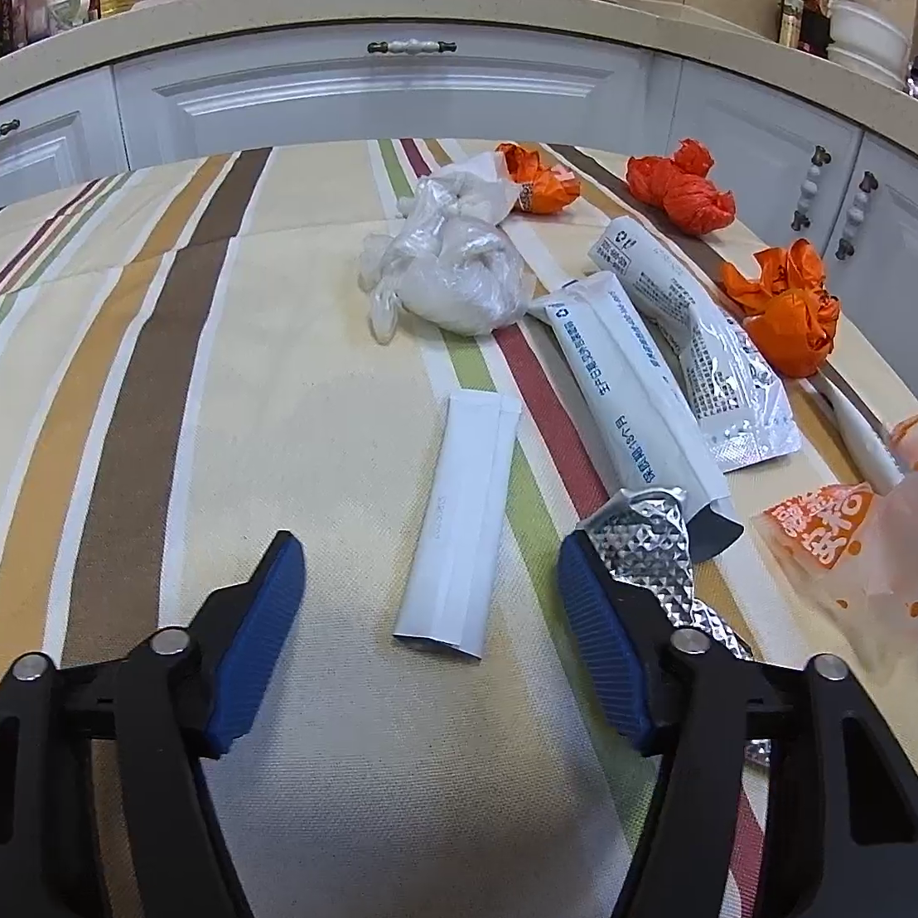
If the gripper were directly over the white tube wrapper located at (447, 595) but should be over the silver foil wrapper located at (636, 531), which way should it shift to correct the error, right or left?
Answer: right
Would someone who claims the white strip packet located at (732, 389) lies right of the image centre be mistaken?
Answer: no
If a person has spotted the white tube wrapper located at (447, 595), is looking rightward in the picture the right advice for finding the silver foil wrapper located at (636, 531)?
Answer: yes
Say the white strip packet located at (732, 389) is blown rightward. Does it drift toward the middle or the edge of the image?
Answer: the edge
